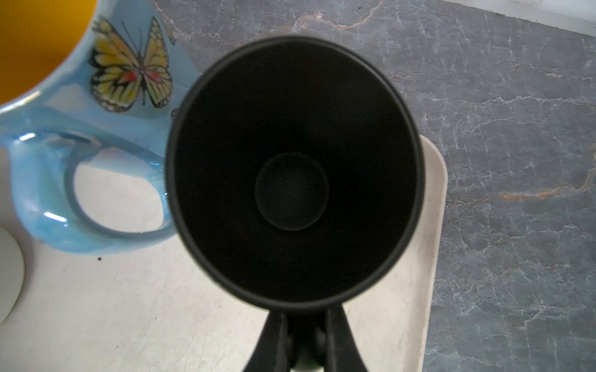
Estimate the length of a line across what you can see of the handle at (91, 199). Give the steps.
True size ≈ 4.9 cm
Edges: (79, 120), (100, 253)
Size in the image = √((100 − 79)² + (253 − 120)²) = 135 px
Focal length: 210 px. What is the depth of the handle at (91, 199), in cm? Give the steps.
Depth = focal length × true size / size in the image = 210 × 4.9 / 135 = 7.6 cm
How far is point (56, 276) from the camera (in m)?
0.159
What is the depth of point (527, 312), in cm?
16.7
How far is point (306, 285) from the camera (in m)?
0.077
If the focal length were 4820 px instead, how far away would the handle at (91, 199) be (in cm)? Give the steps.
Depth = focal length × true size / size in the image = 4820 × 4.9 / 135 = 174.9 cm
